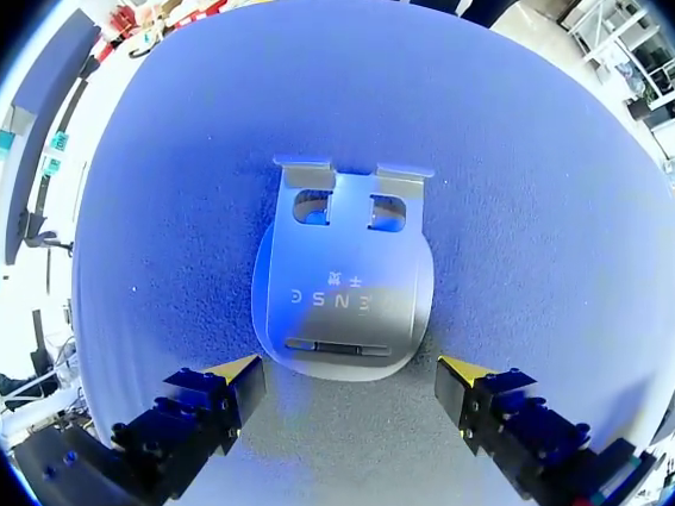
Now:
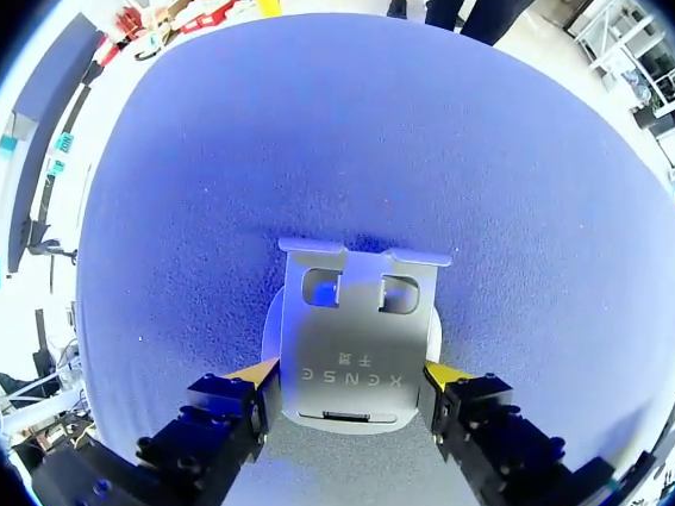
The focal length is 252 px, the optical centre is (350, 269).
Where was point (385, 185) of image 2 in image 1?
[373, 127]
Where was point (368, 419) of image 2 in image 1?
[360, 352]
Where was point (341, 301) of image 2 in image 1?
[331, 220]
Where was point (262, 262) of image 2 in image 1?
[257, 197]
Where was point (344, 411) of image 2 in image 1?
[335, 341]
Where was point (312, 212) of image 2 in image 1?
[306, 150]
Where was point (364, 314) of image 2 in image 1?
[354, 231]
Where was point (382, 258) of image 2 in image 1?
[370, 179]
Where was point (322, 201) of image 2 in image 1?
[315, 141]
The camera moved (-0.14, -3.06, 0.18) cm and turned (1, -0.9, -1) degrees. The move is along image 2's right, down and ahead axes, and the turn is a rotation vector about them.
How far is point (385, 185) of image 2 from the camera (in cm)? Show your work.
Same point in image 1: (373, 127)
Lens distortion: too large to triangulate
Depth by eye ≈ 11.3 cm
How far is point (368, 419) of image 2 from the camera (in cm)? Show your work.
Same point in image 1: (360, 352)
Lens distortion: too large to triangulate
Depth by eye ≈ 9.3 cm
